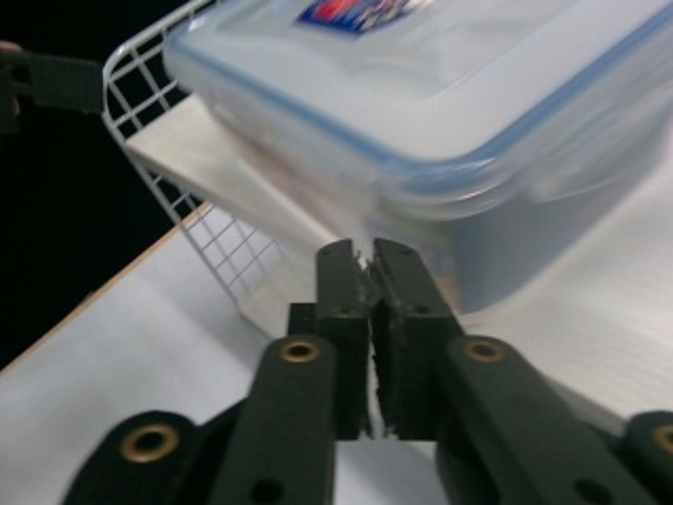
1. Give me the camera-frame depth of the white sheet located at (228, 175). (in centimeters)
Approximately 24.4 cm.
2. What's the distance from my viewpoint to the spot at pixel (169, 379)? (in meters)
Approximately 0.421 m.
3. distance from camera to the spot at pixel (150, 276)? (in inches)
Approximately 20.8 in.
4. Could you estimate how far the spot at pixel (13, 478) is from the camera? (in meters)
Approximately 0.398 m.
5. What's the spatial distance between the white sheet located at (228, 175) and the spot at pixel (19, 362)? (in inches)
Approximately 16.5 in.
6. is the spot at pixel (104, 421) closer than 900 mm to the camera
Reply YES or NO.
YES.
